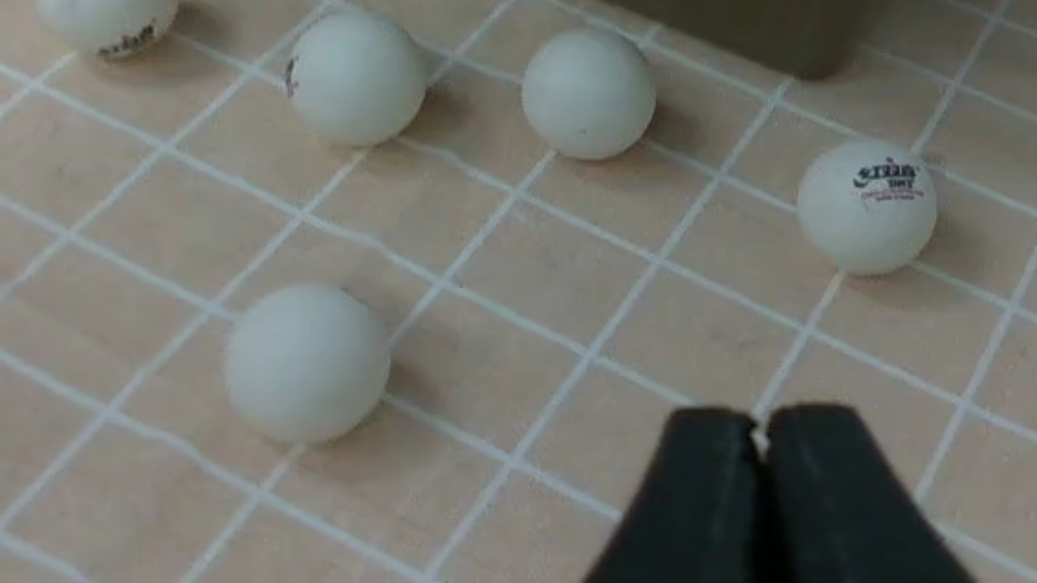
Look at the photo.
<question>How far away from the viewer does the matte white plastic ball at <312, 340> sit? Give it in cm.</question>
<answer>About 40.4 centimetres.</answer>
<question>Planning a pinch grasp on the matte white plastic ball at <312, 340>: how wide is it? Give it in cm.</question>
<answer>About 3.9 centimetres across.</answer>
